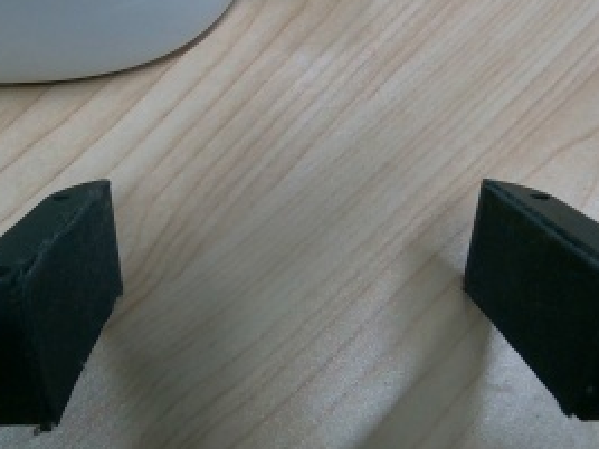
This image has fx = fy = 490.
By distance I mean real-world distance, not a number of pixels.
1. How far is the spot at (580, 14) to the spot at (101, 443)? Round it. Tell me briefly.
Roughly 0.16 metres.
2. How far is the spot at (253, 398) to the spot at (153, 5)? Round it. Tell me briefly.
Roughly 0.09 metres.
3. How far is the spot at (63, 48) to the spot at (506, 74)? Round it. Tell me briefly.
Roughly 0.11 metres.
4. What's the distance to the spot at (506, 74) from the camera position? Round it. Tell me briefly.
Depth: 0.13 metres.
5. How far into the scene is the spot at (153, 5), counting from the camera? Round it. Tell me briefly.
0.11 metres or so.
6. Is the spot at (425, 208) nearer than 0.16 metres to the camera or not? Answer yes or no.
yes
7. The spot at (101, 443) nearer to the lens than the spot at (580, 14)? Answer yes or no.
yes
8. depth of the spot at (253, 398)
Round it. Tell me briefly.
Depth: 0.09 metres.
